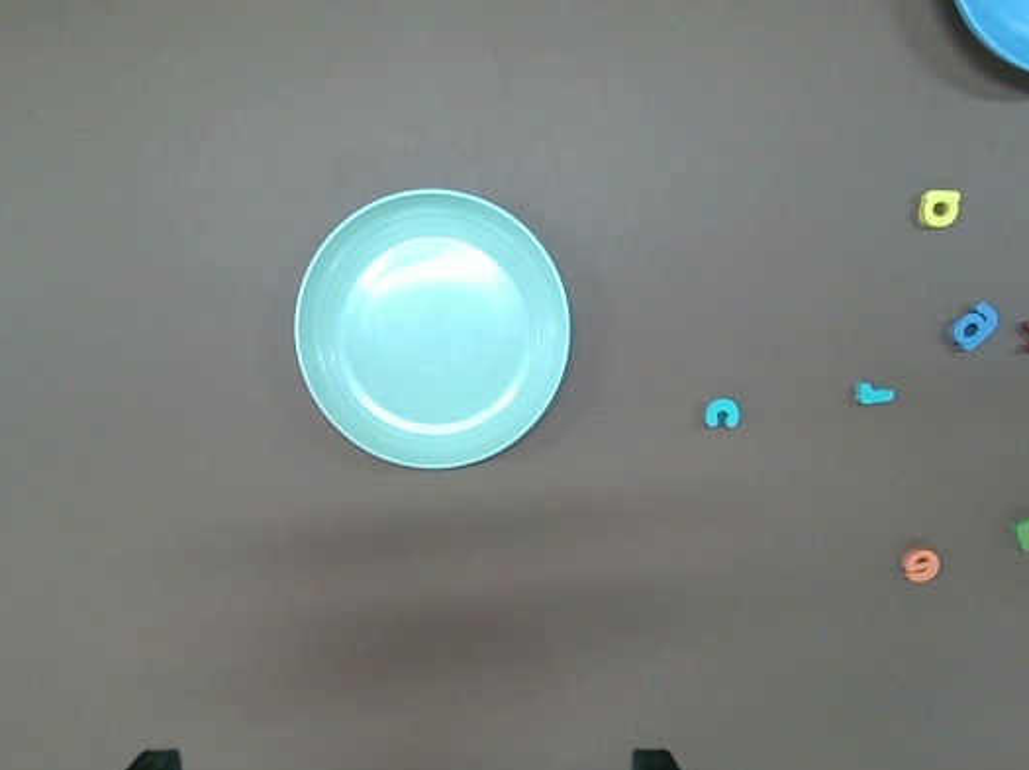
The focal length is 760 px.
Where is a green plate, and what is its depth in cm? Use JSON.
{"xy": [430, 328], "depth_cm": 56.2}
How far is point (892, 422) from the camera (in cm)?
57.7
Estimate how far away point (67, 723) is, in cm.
62.9
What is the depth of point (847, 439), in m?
0.58
